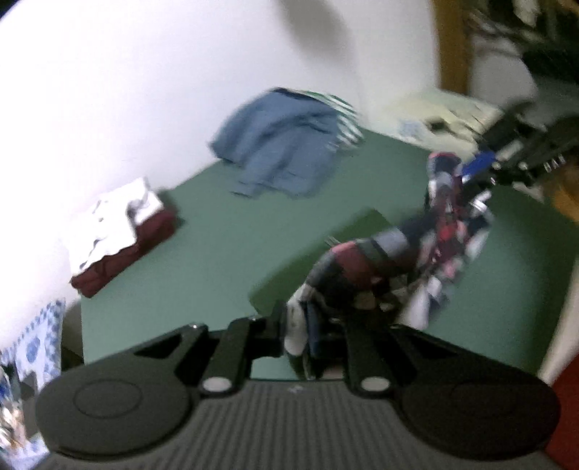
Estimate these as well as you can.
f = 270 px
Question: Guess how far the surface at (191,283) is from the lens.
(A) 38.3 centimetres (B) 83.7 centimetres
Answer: (A) 38.3 centimetres

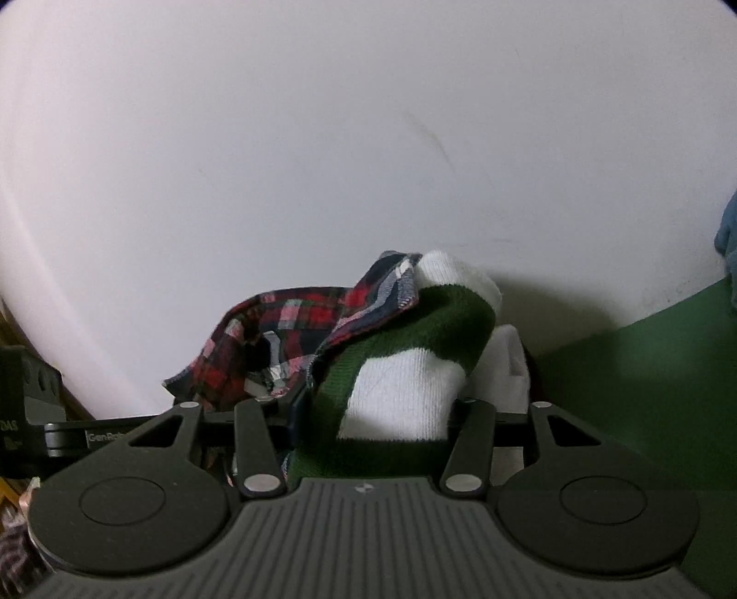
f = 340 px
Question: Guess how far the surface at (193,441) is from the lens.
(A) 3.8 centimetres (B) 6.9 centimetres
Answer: (B) 6.9 centimetres

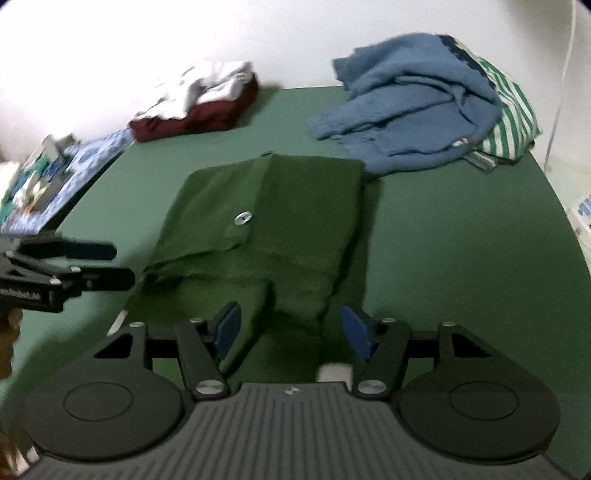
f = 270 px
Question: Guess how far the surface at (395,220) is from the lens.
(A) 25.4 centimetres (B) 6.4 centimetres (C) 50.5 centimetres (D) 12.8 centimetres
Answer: (A) 25.4 centimetres

